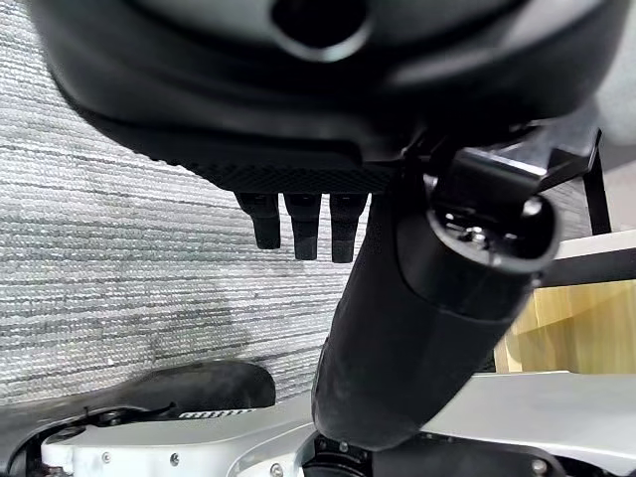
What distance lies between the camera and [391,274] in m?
0.061

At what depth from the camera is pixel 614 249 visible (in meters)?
0.235

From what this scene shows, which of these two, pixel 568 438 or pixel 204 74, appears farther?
pixel 568 438

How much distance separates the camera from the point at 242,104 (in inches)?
1.91

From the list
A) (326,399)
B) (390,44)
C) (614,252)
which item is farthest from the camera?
(614,252)

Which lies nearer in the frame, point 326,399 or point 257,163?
point 257,163

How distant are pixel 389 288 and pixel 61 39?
0.067m

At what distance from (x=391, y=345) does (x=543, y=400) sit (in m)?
0.097

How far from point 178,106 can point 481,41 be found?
0.152 ft

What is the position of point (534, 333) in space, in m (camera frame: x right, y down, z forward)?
(0.213, 0.086, 0.315)

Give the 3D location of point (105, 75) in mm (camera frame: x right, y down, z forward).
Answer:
(-35, -27, 46)

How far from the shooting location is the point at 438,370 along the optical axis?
0.223ft

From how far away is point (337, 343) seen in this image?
82 millimetres

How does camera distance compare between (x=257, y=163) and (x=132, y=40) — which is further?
(x=257, y=163)

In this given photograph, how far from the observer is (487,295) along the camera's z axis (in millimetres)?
54

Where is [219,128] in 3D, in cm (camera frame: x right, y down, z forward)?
(-2.0, -2.2, 5.3)

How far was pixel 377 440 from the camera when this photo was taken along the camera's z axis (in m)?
0.094

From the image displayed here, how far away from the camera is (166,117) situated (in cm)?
5.1

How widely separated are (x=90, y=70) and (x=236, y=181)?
3.1 centimetres

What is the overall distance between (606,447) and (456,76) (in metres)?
0.116

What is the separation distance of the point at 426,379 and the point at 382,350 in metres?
0.013

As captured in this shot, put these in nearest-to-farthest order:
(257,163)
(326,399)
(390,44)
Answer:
(390,44) < (257,163) < (326,399)

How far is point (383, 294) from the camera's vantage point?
0.064m
